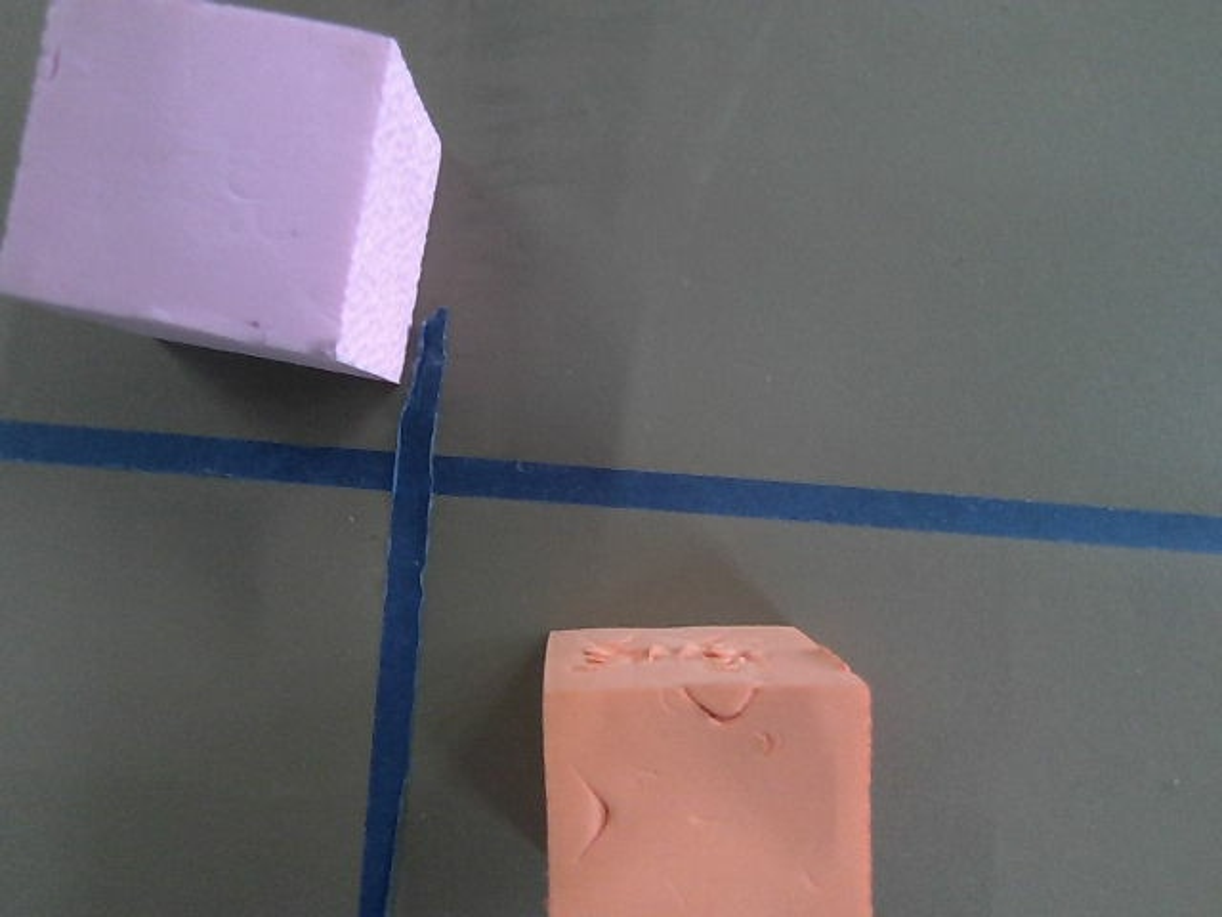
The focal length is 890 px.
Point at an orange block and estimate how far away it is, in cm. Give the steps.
Pixel: (707, 749)
Edges: (547, 771), (869, 771)
Span in pixels = 869 − 547 = 322 px
True span ≈ 5.9 cm
Distance from the camera = focal length × true span / span in pixels = 890 × 5.9 / 322 = 16.3 cm
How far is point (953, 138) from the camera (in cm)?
22.9
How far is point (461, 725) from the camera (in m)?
0.225
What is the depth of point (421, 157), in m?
0.202
